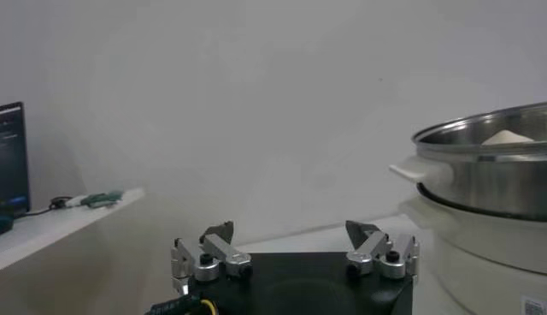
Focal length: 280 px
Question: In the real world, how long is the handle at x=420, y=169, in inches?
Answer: 3.0 inches

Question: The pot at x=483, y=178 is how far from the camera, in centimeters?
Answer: 28.5 centimeters

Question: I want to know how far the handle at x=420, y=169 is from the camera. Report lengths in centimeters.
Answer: 33.6 centimeters

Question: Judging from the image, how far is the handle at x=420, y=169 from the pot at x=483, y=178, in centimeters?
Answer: 6.4 centimeters

